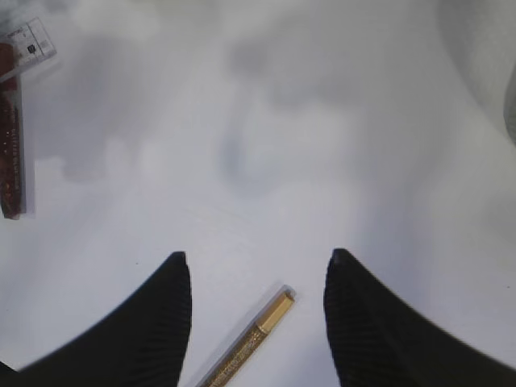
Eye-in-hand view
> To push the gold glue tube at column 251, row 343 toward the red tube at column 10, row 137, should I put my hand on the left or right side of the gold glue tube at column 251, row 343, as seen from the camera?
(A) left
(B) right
B
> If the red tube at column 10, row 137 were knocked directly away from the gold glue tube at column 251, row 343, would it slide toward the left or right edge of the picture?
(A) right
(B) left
B
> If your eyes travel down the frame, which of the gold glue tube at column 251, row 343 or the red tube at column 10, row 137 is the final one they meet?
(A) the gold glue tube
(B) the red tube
A
